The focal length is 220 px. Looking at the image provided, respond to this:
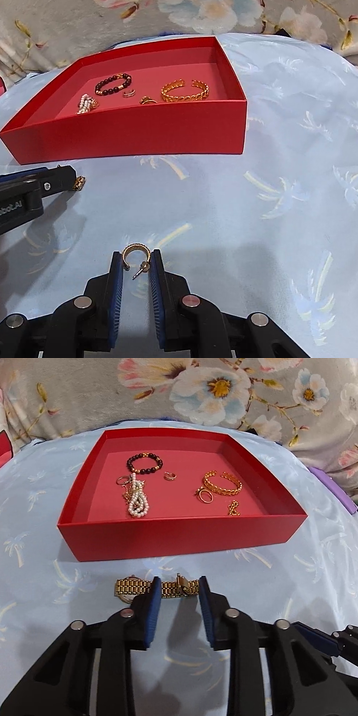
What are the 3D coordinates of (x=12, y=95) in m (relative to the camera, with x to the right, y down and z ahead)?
(-0.394, -0.224, 0.413)

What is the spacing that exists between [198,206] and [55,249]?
10.5cm

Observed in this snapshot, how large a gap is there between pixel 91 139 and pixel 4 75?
564mm

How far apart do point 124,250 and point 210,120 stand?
109mm

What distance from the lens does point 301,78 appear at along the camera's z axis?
0.958ft

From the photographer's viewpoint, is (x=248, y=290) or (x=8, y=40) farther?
(x=8, y=40)

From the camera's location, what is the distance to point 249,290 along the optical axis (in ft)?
0.35

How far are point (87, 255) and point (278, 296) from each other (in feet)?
0.39

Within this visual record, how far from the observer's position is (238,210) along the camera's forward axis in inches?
5.70

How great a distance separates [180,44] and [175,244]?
32.3 centimetres

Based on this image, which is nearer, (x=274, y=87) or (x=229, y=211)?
(x=229, y=211)

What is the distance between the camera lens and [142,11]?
1.330 feet

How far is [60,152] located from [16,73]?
23.01 inches

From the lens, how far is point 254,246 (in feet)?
0.41

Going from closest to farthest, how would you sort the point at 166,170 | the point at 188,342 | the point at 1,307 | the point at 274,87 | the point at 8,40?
the point at 188,342 < the point at 1,307 < the point at 166,170 < the point at 274,87 < the point at 8,40

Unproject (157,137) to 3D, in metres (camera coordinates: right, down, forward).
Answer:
(-0.017, -0.033, 0.179)

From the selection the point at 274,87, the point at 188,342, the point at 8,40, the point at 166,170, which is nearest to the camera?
the point at 188,342

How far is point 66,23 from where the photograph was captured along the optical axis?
0.41m

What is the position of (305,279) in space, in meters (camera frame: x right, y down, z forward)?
(0.076, 0.054, 0.106)

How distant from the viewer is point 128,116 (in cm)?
16.4

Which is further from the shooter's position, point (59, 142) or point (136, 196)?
point (59, 142)

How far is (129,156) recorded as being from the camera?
196 mm

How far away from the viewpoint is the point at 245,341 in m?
0.06
